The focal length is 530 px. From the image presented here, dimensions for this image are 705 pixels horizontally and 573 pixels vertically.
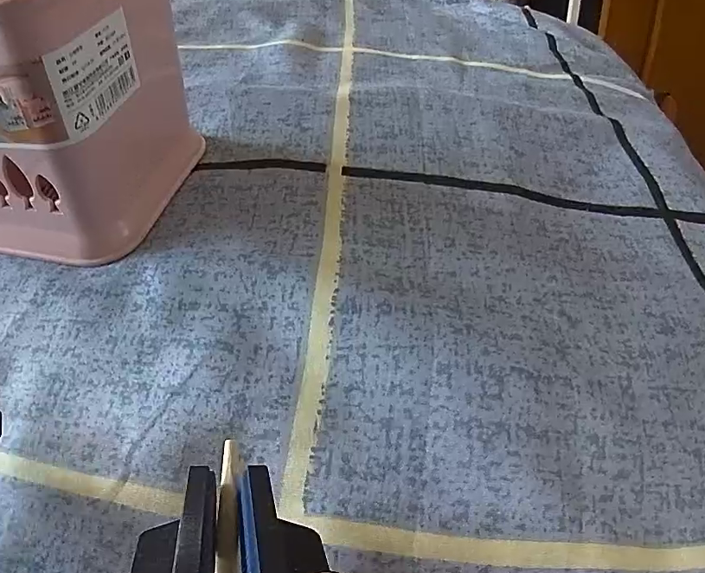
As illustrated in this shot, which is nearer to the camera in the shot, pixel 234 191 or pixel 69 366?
pixel 69 366

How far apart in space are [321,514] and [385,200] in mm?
129

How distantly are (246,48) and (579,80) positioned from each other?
0.229 m

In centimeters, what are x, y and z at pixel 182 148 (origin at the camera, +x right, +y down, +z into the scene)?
(-7.3, -6.3, 22.4)

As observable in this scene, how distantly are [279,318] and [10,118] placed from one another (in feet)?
0.368

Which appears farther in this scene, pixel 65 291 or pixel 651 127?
pixel 651 127

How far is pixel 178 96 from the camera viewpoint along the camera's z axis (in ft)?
0.700

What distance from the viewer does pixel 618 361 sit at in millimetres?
162

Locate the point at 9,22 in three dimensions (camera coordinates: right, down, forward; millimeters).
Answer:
(-91, -81, 116)

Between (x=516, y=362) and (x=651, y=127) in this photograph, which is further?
(x=651, y=127)

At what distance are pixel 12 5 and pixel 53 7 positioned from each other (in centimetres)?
1.3

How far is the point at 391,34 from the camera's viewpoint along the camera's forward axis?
0.358 metres

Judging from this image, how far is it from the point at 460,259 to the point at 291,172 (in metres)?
0.082

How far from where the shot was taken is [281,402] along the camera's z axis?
146 millimetres

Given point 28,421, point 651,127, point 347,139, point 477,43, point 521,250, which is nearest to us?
point 28,421

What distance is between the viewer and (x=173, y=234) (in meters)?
0.196

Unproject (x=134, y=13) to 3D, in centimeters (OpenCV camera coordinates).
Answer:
(-7.1, -10.1, 16.2)

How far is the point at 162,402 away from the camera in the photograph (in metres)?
0.144

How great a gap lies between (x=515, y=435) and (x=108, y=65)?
0.172 meters

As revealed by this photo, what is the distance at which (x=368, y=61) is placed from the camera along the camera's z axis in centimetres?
31.9

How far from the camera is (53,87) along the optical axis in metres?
0.137

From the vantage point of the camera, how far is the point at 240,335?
0.531 feet

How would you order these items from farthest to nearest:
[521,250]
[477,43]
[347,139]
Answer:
[477,43]
[347,139]
[521,250]
